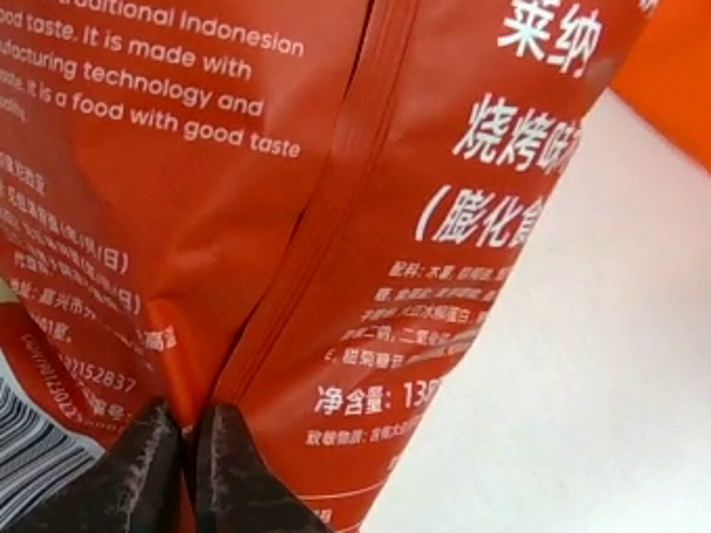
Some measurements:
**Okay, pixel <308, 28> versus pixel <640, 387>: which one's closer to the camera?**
Pretty sure it's pixel <308, 28>.

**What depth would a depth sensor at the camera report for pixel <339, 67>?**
Close to 5.1 inches.

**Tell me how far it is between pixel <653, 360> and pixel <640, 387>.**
It's about 0.5 inches.

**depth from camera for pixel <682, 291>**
15.0 inches.

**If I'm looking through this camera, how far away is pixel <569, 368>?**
The depth is 13.4 inches.

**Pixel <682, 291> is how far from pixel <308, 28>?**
roughly 11.8 inches

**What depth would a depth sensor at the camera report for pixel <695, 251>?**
Depth: 15.3 inches.

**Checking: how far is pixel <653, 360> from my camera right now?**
About 14.5 inches from the camera.

